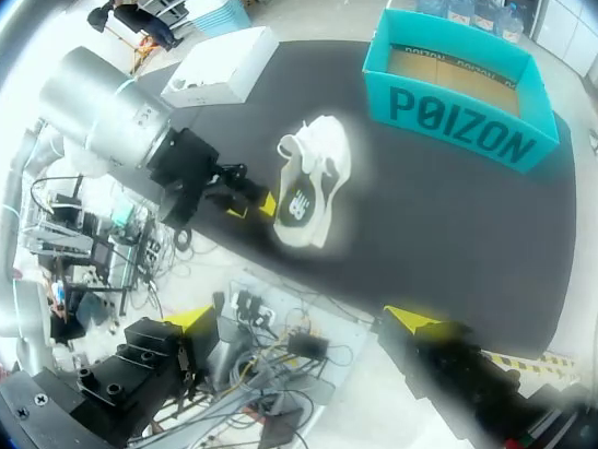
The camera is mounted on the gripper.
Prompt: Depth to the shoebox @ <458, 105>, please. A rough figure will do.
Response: 290 mm

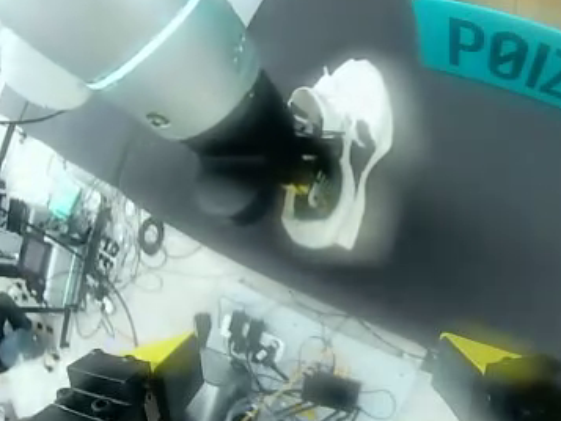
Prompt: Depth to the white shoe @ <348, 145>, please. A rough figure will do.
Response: 392 mm

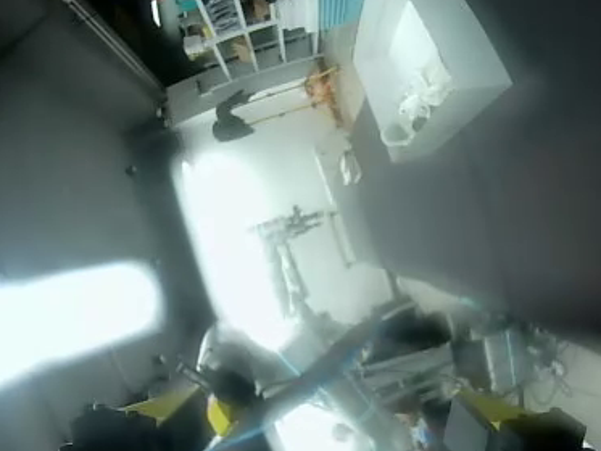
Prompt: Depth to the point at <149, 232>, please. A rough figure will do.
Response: 4635 mm

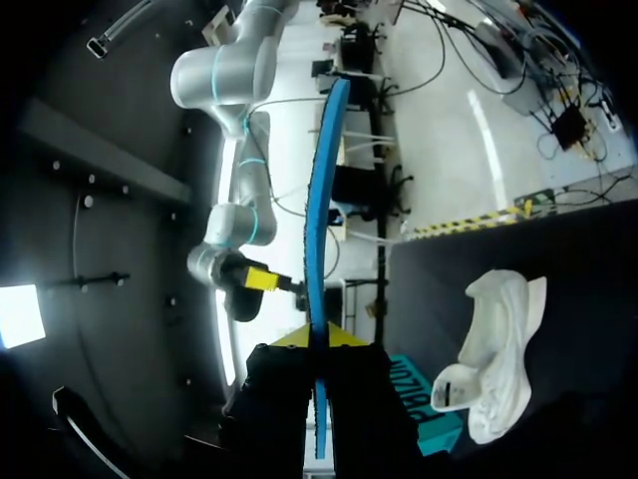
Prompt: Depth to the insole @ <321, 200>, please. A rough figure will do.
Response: 80 mm

